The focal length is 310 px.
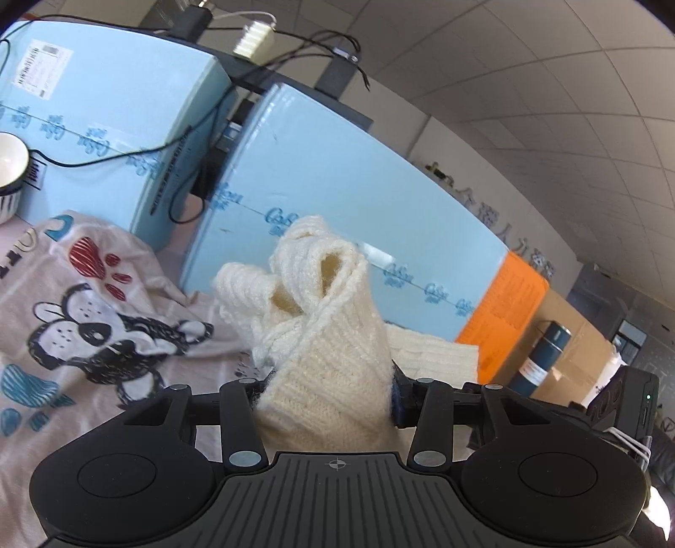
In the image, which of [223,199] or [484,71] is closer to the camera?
[223,199]

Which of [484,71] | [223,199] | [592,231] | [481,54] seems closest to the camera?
[223,199]

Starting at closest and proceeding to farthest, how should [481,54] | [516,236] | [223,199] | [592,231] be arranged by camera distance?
1. [223,199]
2. [481,54]
3. [592,231]
4. [516,236]

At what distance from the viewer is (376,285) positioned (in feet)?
1.357

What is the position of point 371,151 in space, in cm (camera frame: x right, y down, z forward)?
(3.8, -15.9, 33.6)

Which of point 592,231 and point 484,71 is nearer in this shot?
point 484,71

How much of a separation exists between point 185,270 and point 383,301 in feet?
0.850

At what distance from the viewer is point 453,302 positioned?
49.0 centimetres

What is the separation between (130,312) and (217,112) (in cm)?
25.1

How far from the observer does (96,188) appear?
0.870ft

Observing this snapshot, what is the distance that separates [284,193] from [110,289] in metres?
0.203

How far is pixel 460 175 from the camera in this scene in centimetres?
389.0

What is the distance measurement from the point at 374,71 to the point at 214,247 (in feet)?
12.751

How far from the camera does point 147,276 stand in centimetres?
27.8

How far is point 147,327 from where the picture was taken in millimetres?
238

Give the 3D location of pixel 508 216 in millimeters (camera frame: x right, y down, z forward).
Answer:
(2578, -1128, 4192)

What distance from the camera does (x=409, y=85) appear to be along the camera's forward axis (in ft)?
10.192

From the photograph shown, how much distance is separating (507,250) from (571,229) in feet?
16.417

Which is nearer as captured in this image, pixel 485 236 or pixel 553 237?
pixel 485 236

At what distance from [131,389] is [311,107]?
0.309 m

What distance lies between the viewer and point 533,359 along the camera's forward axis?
1.941 feet

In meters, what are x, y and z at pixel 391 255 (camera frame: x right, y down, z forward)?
(0.068, -0.046, 0.404)

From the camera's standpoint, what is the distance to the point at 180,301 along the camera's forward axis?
0.975 feet
